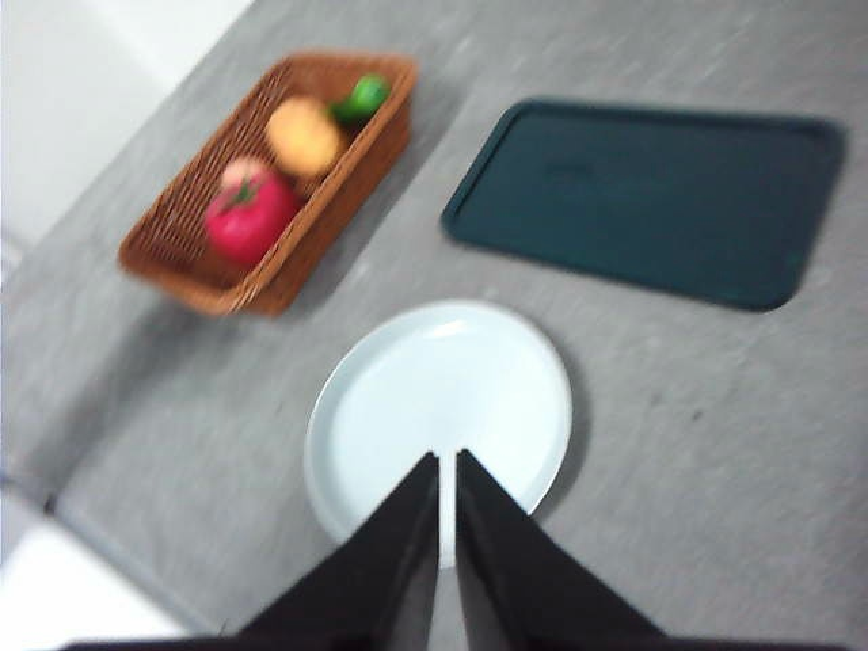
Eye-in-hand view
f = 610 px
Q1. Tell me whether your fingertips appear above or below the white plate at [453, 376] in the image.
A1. below

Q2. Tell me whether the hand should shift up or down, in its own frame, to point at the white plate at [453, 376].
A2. down

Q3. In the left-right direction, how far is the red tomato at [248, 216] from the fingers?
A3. left by 161 millimeters

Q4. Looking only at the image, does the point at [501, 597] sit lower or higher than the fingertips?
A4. lower

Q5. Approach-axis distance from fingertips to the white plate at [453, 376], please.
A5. 283 millimeters

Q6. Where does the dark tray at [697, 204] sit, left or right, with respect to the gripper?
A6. right

